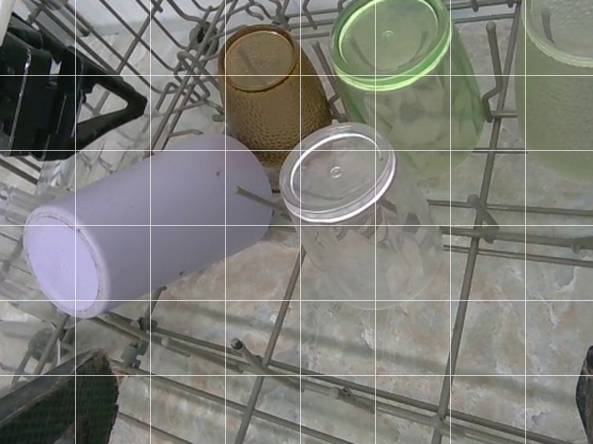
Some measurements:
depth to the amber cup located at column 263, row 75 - 0.28 metres
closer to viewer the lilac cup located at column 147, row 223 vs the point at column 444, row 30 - the point at column 444, row 30
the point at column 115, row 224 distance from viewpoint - 0.24 metres
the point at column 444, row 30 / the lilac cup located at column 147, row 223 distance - 0.18 metres
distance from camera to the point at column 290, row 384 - 0.32 metres
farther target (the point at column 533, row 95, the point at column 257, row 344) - the point at column 257, row 344
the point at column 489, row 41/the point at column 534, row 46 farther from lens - the point at column 489, row 41
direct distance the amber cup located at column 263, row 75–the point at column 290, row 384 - 0.19 metres
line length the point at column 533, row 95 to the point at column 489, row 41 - 0.20 metres
